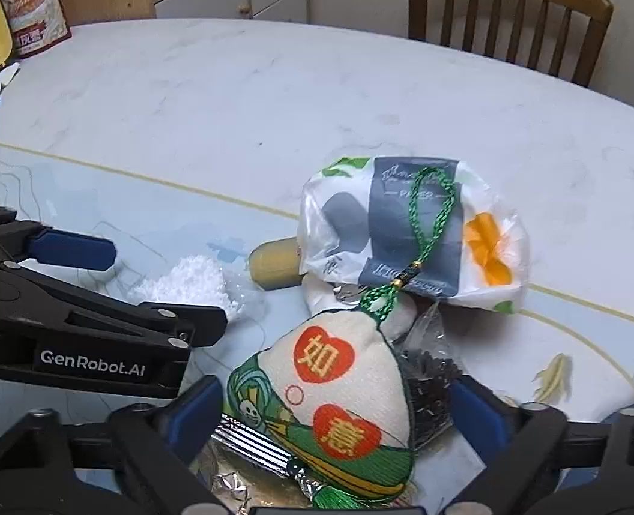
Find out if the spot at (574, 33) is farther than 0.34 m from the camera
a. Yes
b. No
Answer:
a
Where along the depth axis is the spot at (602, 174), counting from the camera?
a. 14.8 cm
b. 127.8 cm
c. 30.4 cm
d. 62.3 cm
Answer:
c
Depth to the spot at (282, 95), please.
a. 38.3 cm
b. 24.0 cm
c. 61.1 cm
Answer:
a
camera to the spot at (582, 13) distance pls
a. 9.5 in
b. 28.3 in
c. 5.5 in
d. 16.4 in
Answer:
b
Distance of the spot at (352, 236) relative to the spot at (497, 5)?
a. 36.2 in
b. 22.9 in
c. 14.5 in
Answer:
a
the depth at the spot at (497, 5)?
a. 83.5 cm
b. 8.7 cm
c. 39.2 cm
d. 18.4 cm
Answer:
a
